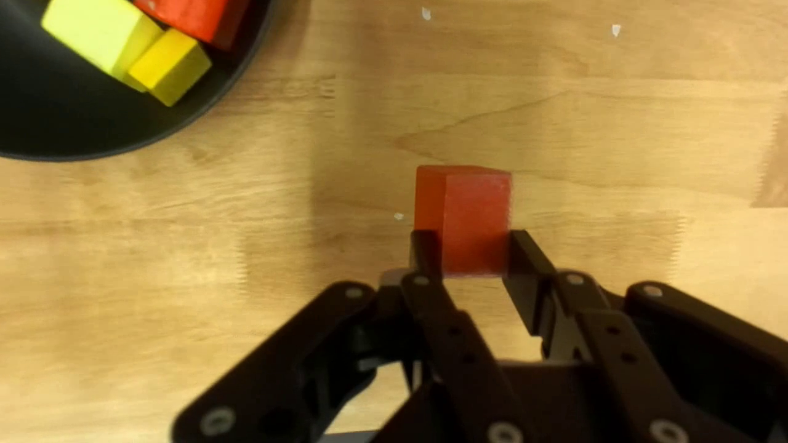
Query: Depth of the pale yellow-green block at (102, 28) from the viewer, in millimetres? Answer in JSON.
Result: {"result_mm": 179}
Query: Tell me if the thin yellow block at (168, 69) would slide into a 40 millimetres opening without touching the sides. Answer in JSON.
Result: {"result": true}
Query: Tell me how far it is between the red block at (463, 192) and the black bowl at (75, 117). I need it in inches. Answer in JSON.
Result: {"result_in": 6.4}
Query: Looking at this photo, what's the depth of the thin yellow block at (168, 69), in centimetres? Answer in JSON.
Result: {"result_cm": 18.1}
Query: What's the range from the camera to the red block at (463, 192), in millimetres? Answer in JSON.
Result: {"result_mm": 155}
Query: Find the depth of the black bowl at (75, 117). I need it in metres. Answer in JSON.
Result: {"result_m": 0.187}
